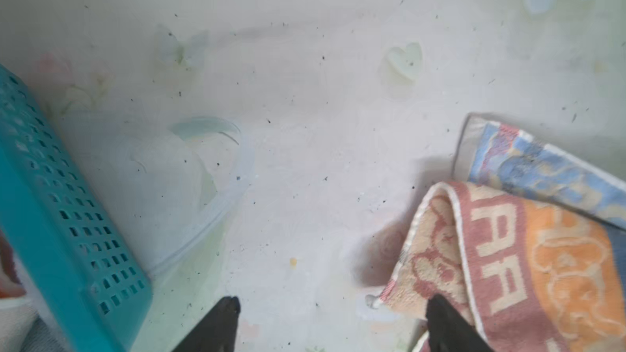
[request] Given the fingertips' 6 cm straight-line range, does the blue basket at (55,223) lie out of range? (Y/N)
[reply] Y
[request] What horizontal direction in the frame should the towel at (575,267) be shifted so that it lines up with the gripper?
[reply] Left
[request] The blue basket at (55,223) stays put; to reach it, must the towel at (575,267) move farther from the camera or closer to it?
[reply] Closer
